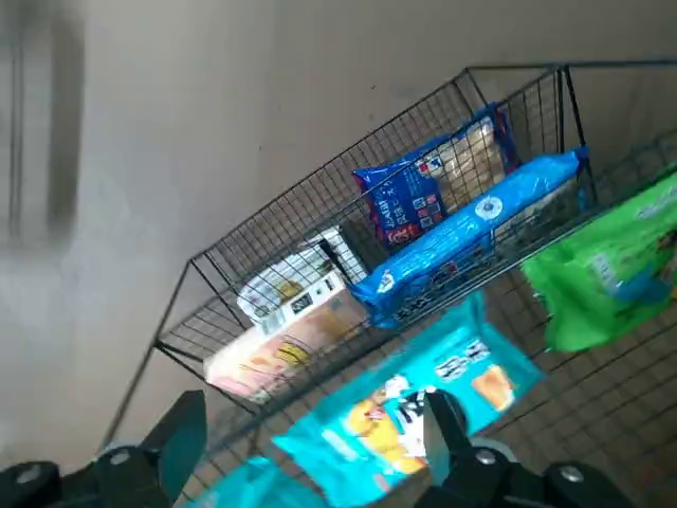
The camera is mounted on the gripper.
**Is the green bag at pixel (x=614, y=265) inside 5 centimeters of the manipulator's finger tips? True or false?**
False

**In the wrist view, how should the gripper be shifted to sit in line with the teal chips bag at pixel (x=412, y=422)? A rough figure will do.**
The offset is 4 centimeters to the right and 2 centimeters down.

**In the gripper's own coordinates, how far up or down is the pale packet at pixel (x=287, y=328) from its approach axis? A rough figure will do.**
The gripper's vertical error to the pale packet at pixel (x=287, y=328), expressed in its own frame, is 3 centimeters down.

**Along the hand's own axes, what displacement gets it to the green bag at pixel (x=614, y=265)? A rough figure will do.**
In the end effector's own frame, reaching the green bag at pixel (x=614, y=265) takes a move of 12 centimeters to the right, 5 centimeters up and 1 centimeter forward.

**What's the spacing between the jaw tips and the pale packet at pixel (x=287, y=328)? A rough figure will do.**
21 centimeters.

